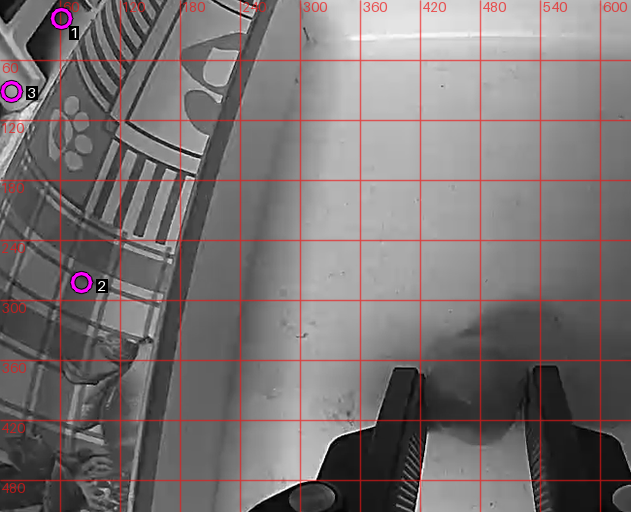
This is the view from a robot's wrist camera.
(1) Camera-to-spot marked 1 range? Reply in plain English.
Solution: The camera is separated from the spot marked 1 by 130.2 cm.
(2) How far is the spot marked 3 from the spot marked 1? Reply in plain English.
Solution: The segment joining the spot marked 3 and the spot marked 1 has a length of 26.9 cm.
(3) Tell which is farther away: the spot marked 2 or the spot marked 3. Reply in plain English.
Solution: Depth comparison of the spot marked 2 and the spot marked 3: the farther is the spot marked 3.
